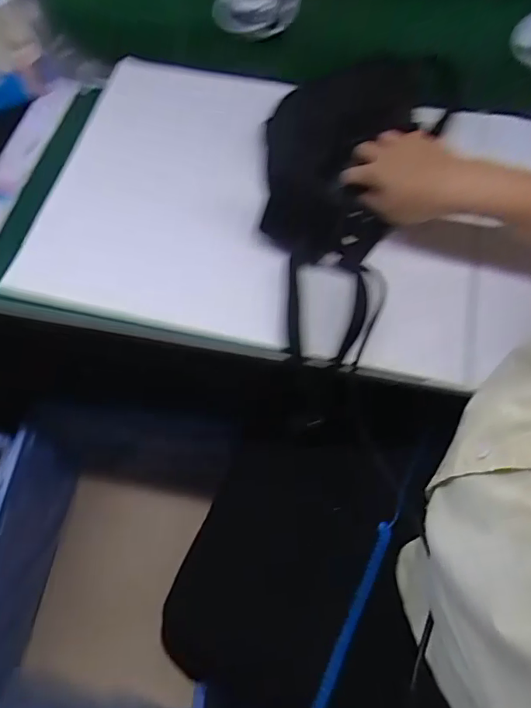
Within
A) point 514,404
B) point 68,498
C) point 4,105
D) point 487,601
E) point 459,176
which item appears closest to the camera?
point 487,601

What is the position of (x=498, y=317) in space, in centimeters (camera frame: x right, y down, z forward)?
(23.3, -3.6, 49.8)

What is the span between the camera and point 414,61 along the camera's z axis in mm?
571

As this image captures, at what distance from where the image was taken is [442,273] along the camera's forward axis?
508 millimetres

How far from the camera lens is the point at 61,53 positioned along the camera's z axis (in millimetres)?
604

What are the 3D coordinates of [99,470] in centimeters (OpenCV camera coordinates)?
(-38.1, 26.7, 114.7)

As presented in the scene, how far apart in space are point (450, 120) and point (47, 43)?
48.8 centimetres

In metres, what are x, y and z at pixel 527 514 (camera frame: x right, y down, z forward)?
(0.135, 0.082, 0.256)

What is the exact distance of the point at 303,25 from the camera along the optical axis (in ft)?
2.010

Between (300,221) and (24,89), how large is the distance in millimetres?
389

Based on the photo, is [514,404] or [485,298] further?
[485,298]

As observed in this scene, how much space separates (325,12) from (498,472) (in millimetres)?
596

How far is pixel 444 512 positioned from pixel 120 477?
0.992 metres

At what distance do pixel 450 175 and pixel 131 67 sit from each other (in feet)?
1.361

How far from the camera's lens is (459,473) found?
12.55 inches

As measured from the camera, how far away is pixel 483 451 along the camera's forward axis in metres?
0.309

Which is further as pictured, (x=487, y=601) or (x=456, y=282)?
(x=456, y=282)

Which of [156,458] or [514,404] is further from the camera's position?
[156,458]

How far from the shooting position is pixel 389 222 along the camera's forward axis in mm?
513

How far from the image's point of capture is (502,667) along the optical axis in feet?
0.653

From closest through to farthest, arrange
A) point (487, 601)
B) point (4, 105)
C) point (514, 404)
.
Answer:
point (487, 601)
point (514, 404)
point (4, 105)

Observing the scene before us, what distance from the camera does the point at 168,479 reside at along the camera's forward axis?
1188mm

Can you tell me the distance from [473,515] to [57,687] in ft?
3.701
